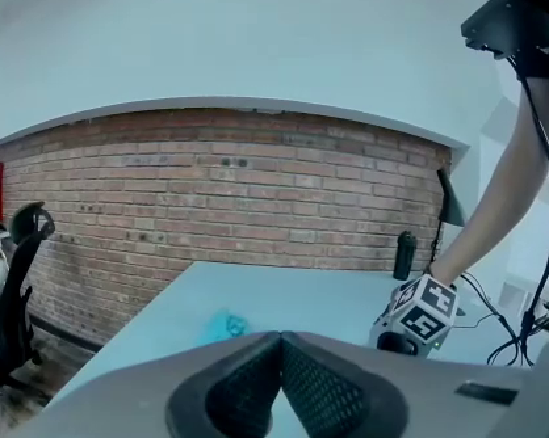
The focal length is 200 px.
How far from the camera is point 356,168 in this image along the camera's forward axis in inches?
32.22

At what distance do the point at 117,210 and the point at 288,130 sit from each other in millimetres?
862

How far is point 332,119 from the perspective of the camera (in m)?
0.80

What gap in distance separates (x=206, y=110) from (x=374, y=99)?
0.68m

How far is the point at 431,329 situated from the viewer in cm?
20.7

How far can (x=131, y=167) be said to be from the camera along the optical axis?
78.7 cm

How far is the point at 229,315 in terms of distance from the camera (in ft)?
1.25

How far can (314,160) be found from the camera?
0.81 meters

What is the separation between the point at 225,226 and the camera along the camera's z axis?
2.706 ft

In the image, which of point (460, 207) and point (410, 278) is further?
point (410, 278)

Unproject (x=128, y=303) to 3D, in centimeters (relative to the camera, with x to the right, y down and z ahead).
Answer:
(-76.6, 43.2, 84.6)

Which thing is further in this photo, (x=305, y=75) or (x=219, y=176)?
(x=219, y=176)

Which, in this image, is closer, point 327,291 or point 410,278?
point 327,291

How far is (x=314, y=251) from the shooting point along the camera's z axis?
845 millimetres

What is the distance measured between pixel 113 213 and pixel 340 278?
1073 mm

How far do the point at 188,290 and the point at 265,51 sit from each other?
881mm

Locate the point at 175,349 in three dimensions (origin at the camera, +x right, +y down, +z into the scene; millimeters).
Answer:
(-190, 246, 310)

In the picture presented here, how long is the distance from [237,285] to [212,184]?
42.9cm

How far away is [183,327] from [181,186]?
0.60 meters

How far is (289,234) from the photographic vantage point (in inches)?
32.90

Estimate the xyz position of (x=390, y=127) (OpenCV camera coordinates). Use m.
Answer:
(0.494, -0.397, 0.744)
